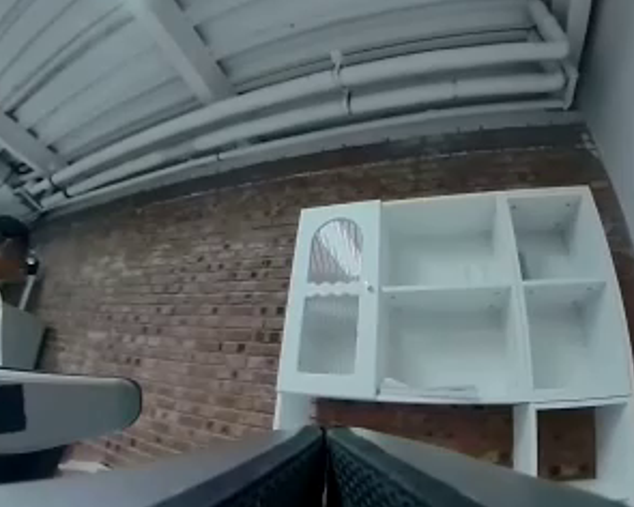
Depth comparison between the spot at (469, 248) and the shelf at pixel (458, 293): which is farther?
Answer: Looks like the spot at (469, 248).
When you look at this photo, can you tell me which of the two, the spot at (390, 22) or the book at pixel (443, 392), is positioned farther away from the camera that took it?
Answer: The spot at (390, 22) is the farther one.
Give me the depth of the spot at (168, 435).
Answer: Maybe 1286 mm.
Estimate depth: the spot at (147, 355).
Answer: Close to 1529 mm.
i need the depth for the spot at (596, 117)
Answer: Roughly 1173 mm.
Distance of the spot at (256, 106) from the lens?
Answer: Around 1459 mm.
